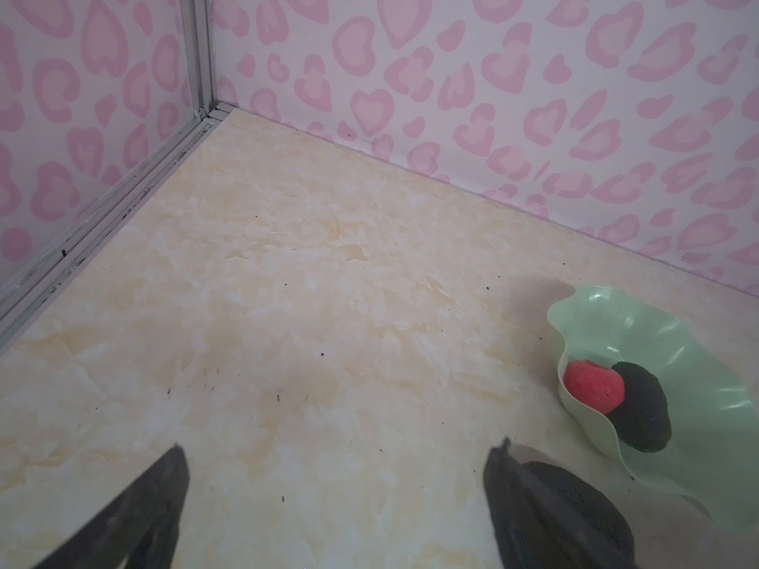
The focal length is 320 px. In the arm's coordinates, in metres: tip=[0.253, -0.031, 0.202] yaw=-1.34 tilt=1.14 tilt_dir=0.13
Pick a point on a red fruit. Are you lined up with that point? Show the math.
Red fruit: pixel (593, 384)
Going straight down, the gripper lands at: (273, 520)
Offset right in the picture ≈ 0.305 m
Offset up in the picture ≈ 0.105 m
Picture right, in the arm's axes = (cos(yaw), sin(yaw)) = (cos(-1.34), sin(-1.34)) = (0.229, -0.973)
Picture up, in the arm's axes = (-sin(yaw), cos(yaw)) = (0.973, 0.229)
Move = offset right × picture right + offset up × picture up = 0.305 × (0.229, -0.973) + 0.105 × (0.973, 0.229) = (0.172, -0.273) m
Target = tip + move = (0.253, -0.031) + (0.172, -0.273) = (0.425, -0.304) m
Length of the move = √(0.172² + (-0.273)²) = 0.323 m
Lined up (within 0.02 m)? 0.323 ≥ 0.02, so no
